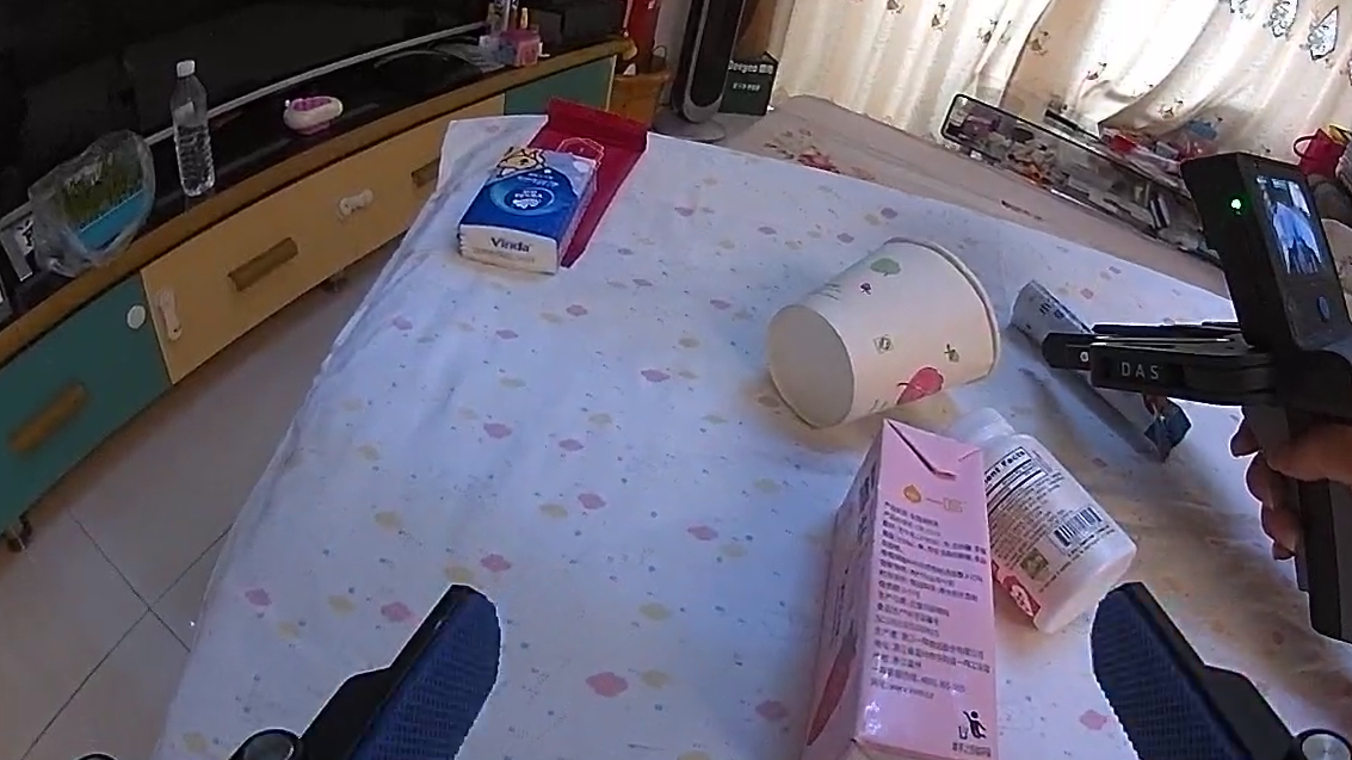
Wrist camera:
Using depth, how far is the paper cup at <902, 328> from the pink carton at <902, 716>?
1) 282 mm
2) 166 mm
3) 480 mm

2) 166 mm

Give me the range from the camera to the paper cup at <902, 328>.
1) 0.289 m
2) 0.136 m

1) 0.289 m

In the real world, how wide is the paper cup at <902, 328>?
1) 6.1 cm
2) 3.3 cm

1) 6.1 cm

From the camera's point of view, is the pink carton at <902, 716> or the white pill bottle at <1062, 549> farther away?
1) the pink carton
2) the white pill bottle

2) the white pill bottle

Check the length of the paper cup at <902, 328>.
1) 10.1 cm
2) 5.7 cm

1) 10.1 cm

